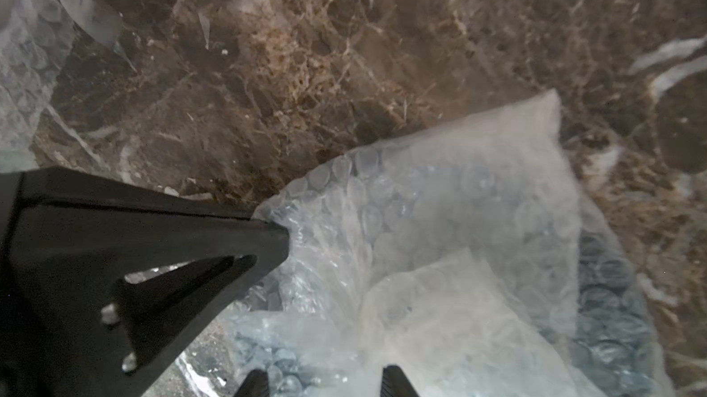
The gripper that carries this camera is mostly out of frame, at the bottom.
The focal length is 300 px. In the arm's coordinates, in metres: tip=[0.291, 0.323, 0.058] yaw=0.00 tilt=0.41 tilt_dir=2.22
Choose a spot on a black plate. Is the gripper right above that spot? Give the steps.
Black plate: pixel (610, 318)
Spot straight below the gripper: (345, 329)
Gap right in the image ~ 0.096 m
Gap up in the image ~ 0.014 m
Image right, in the arm's axes = (cos(yaw), sin(yaw)) = (cos(0.00), sin(0.00)) = (1.000, 0.000)
Image up, in the arm's axes = (-sin(yaw), cos(yaw)) = (0.000, 1.000)
Move = gap right * image right + gap up * image up = 0.096 * (1.000, 0.000) + 0.014 * (0.000, 1.000) = (0.096, 0.014) m
New position = tip + move = (0.291, 0.323) + (0.096, 0.014) = (0.387, 0.337) m
Distance to move = sqrt(0.096**2 + 0.014**2) = 0.097 m
Lined up (within 0.02 m)? 0.097 >= 0.02, so no
